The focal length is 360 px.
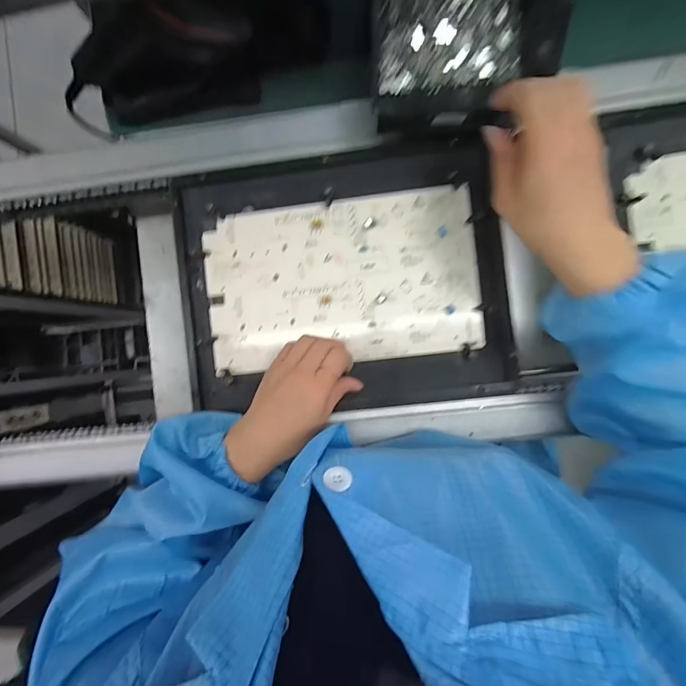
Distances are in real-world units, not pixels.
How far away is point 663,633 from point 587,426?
8.23 inches

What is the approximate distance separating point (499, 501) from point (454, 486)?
2.8cm

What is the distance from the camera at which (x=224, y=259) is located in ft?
1.319

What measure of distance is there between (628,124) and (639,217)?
9.3cm

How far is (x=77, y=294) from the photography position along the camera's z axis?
2.712 feet

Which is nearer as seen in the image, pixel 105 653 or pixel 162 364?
pixel 105 653

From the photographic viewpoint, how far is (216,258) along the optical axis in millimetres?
403

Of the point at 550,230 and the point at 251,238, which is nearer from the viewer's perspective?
the point at 550,230

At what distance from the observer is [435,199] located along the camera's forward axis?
387mm

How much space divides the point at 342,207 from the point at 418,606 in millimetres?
351

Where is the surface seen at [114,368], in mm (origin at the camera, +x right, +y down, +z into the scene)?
(-622, 69, 994)

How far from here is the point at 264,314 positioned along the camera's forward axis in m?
0.403

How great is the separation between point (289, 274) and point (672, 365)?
0.333 metres

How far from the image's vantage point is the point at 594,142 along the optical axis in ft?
0.853

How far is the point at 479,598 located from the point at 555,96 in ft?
1.030

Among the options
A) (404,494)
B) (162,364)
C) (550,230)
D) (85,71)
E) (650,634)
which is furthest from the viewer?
(162,364)

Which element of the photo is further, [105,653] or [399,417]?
[399,417]

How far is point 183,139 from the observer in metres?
0.408

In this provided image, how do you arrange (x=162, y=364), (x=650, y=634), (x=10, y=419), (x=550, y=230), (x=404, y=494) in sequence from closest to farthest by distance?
(x=650, y=634) → (x=404, y=494) → (x=550, y=230) → (x=162, y=364) → (x=10, y=419)

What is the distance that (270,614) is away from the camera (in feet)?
0.640

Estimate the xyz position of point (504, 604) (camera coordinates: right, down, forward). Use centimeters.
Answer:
(8.3, 13.5, 18.8)

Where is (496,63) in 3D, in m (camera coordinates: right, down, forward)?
(0.150, -0.272, 0.355)

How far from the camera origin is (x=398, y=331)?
0.392 meters
